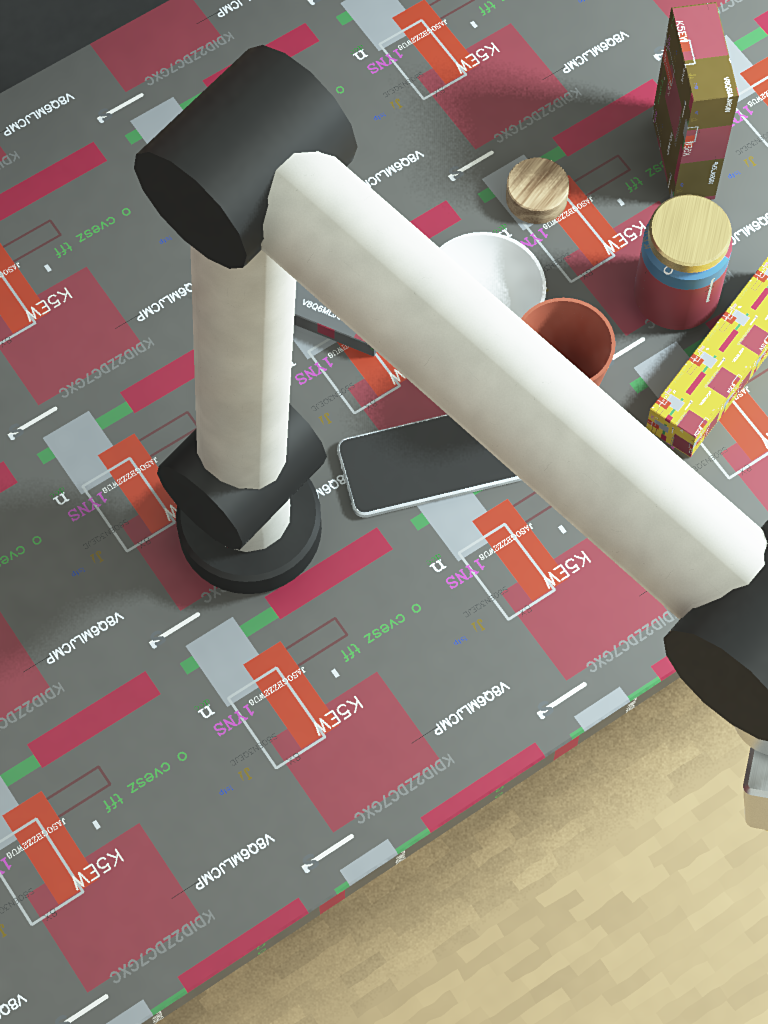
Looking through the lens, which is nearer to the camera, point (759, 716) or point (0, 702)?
point (759, 716)

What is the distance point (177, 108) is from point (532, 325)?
1.362 feet

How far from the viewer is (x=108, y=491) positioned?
2.068 metres

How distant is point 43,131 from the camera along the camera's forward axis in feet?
7.255

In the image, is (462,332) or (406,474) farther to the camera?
(406,474)

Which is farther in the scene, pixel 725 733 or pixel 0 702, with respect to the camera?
pixel 725 733

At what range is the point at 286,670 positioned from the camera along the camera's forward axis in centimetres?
200.3

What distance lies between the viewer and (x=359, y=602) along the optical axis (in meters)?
2.027

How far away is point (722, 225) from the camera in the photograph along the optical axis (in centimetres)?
203.9

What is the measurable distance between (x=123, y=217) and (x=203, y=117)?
75.2 centimetres

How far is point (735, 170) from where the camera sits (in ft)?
7.197

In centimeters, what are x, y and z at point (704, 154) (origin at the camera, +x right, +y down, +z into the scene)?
(27.6, -30.7, 210.8)

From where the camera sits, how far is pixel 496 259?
2.144m

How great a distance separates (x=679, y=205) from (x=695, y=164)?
0.293 ft

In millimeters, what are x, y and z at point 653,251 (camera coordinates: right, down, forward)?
(224, -217, 2041)

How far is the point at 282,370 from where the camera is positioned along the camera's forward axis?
67.40 inches

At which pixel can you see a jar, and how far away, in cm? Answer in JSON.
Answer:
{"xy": [683, 262], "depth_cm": 202.5}

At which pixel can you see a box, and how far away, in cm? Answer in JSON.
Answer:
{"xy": [694, 101], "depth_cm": 202.8}

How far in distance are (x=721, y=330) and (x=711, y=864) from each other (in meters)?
0.714
